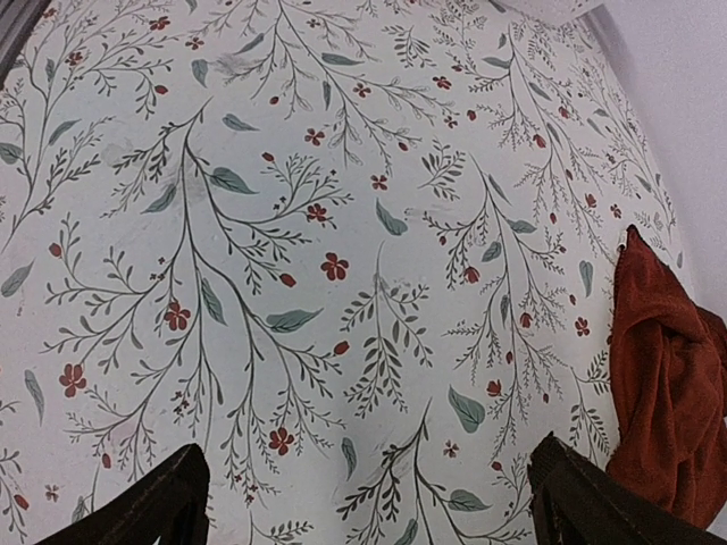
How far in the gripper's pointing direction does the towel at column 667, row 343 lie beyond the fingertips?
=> That'd be 15.1 cm.
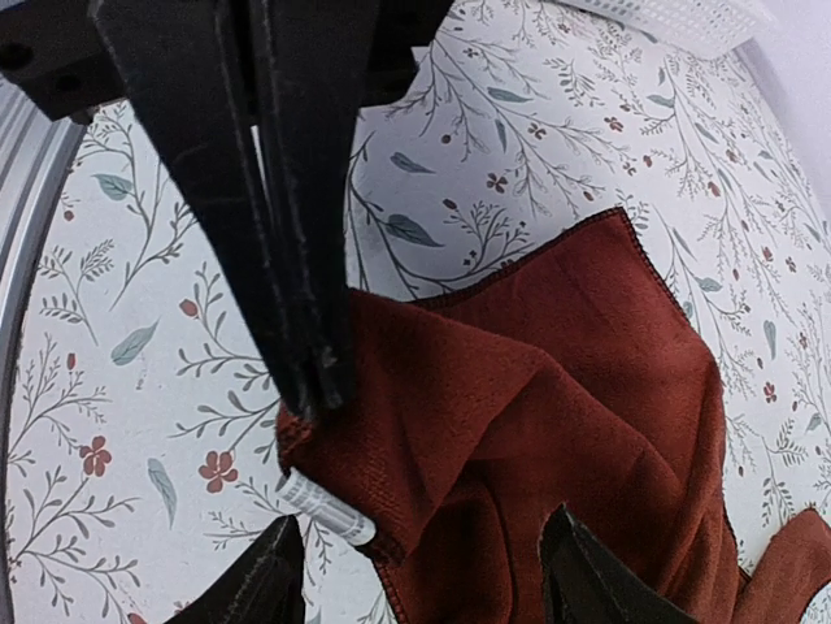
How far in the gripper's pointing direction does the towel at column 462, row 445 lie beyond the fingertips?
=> That'd be 3.1 cm.
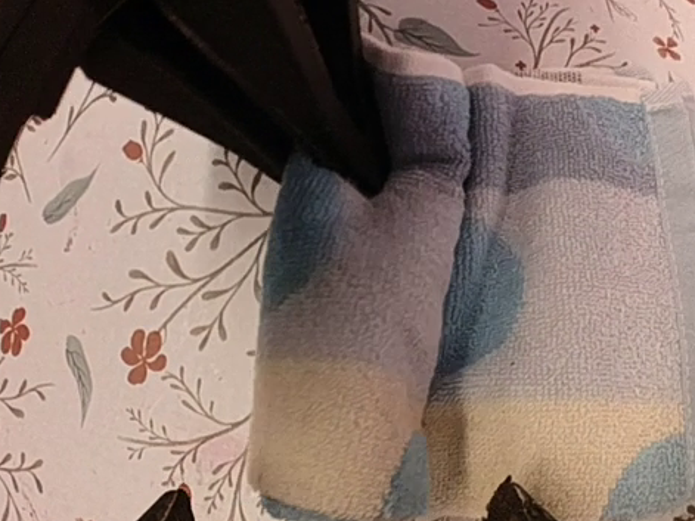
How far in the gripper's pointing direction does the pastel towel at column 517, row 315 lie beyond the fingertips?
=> That'd be 4.0 cm.
